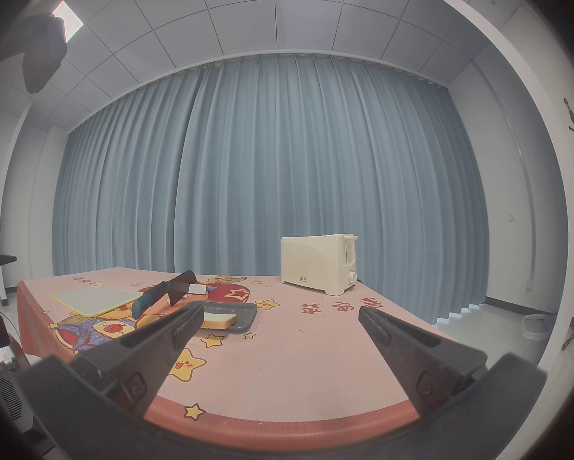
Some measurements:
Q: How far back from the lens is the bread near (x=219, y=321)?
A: Approximately 21.8 cm.
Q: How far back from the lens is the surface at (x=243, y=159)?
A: Approximately 117.2 cm.
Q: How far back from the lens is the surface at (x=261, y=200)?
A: Approximately 115.6 cm.
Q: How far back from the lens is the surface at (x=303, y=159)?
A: Approximately 117.0 cm.
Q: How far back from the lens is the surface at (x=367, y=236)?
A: Approximately 115.4 cm.
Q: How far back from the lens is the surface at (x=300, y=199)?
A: Approximately 116.7 cm.
